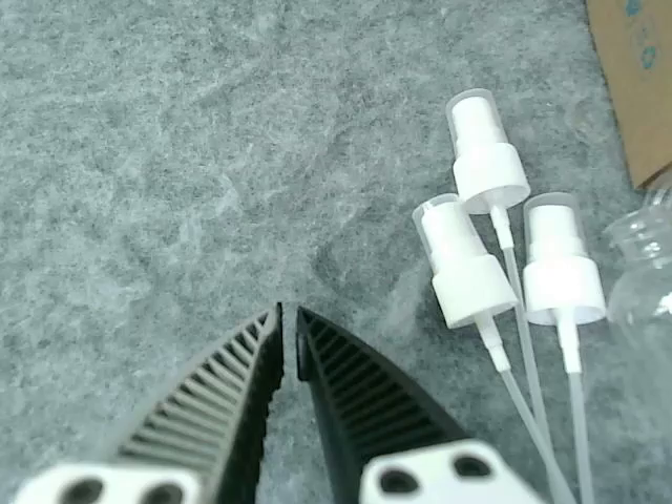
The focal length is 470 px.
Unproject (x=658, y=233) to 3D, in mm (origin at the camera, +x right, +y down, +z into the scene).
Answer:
(113, -7, 165)

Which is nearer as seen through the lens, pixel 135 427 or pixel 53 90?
pixel 135 427

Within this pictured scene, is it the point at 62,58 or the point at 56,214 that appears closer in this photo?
the point at 56,214

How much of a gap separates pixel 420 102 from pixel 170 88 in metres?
0.103

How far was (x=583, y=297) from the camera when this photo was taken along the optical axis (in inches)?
5.48

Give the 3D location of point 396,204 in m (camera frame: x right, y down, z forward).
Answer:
(0.022, -0.018, 0.172)

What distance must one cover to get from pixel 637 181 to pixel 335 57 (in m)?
0.125

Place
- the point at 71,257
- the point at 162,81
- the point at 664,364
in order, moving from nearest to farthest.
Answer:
the point at 664,364, the point at 71,257, the point at 162,81

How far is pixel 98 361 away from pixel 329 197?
0.096 metres

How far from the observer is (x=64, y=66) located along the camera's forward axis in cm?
20.7

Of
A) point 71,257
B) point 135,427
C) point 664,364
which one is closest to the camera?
point 135,427

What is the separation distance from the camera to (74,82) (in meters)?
0.203

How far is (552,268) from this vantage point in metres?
0.146

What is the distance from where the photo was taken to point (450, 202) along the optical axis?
0.158 m

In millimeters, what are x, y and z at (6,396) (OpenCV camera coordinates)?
(-108, 47, 156)

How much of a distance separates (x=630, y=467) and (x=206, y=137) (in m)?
0.182

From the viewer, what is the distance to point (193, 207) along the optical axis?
17.5 centimetres

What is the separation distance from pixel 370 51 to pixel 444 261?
0.104 meters

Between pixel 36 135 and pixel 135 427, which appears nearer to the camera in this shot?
pixel 135 427

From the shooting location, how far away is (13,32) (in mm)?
218

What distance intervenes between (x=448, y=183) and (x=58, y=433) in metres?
0.156

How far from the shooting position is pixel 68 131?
19.2 centimetres

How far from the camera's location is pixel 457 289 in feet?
0.464
